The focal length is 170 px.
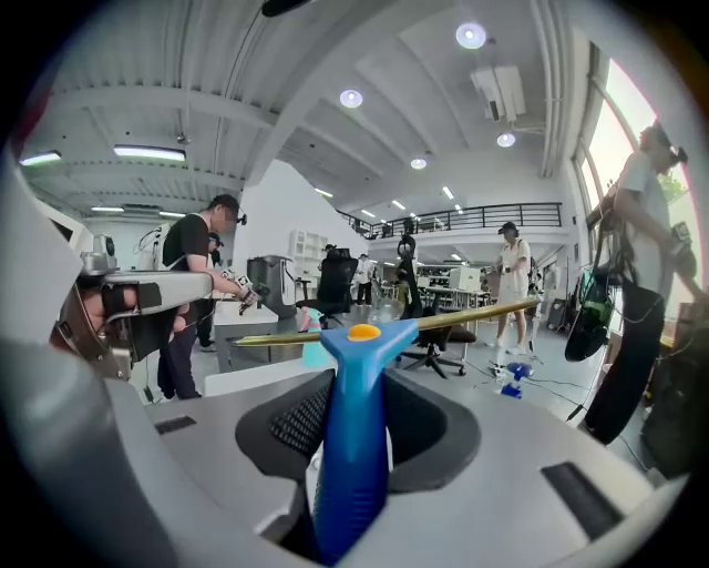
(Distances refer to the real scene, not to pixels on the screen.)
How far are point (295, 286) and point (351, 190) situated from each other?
25.549 ft

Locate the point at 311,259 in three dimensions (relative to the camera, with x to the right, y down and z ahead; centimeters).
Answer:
(-131.9, -75.3, 456.8)

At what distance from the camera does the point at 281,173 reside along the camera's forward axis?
362.8cm

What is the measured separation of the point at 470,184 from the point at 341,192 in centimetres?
667.7

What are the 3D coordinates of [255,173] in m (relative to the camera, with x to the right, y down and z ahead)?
(-1.750, -1.898, 2.261)

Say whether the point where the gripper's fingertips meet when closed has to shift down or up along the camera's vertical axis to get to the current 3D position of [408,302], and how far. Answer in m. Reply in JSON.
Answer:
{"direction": "down", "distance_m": 0.082}

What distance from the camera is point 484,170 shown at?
4.522m

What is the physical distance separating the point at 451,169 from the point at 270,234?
22.577 feet

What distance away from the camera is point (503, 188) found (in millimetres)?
4298

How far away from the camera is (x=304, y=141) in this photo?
16.794ft

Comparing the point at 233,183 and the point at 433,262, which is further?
the point at 433,262

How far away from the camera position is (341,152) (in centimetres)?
592.6

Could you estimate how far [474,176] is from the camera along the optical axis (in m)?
4.876

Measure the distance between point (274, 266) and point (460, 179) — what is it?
7063 millimetres

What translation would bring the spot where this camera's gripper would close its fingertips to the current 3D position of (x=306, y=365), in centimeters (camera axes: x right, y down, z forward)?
(-17.5, 22.3, 43.0)

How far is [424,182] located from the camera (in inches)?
246.97

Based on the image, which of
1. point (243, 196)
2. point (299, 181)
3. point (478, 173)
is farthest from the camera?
point (478, 173)

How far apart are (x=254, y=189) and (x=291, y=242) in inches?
63.04

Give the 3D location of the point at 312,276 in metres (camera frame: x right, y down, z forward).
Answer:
(-1.299, -0.259, 4.639)

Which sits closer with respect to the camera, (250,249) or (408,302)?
(408,302)

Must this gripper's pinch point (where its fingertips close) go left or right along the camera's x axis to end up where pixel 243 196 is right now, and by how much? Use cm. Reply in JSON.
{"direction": "left", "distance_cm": 218.7}

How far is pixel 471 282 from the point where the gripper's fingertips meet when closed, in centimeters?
213.8

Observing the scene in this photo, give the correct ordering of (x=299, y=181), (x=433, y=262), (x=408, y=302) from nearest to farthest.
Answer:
(x=408, y=302), (x=299, y=181), (x=433, y=262)

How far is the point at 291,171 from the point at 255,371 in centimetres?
501.7

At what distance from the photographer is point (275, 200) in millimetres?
3566

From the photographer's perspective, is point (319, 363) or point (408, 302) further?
point (408, 302)

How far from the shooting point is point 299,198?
13.548 feet
